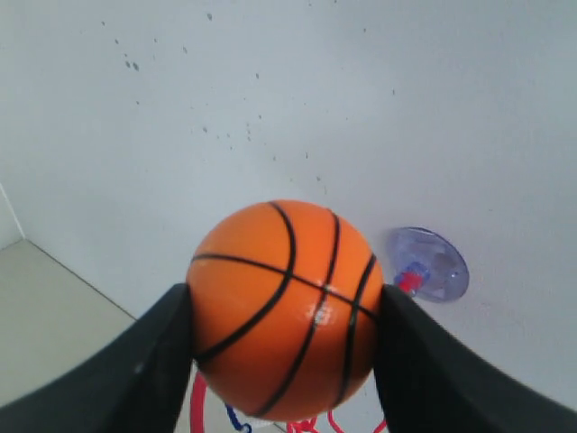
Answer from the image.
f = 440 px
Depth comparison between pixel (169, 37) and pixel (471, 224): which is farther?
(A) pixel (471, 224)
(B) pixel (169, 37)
(B) pixel (169, 37)
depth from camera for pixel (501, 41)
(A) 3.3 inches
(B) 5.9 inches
(B) 5.9 inches
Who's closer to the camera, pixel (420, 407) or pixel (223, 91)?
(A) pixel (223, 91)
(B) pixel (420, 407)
(B) pixel (420, 407)
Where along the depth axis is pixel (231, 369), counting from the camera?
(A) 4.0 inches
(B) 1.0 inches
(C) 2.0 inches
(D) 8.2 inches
(A) 4.0 inches
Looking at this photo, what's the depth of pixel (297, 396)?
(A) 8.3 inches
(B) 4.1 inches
(B) 4.1 inches
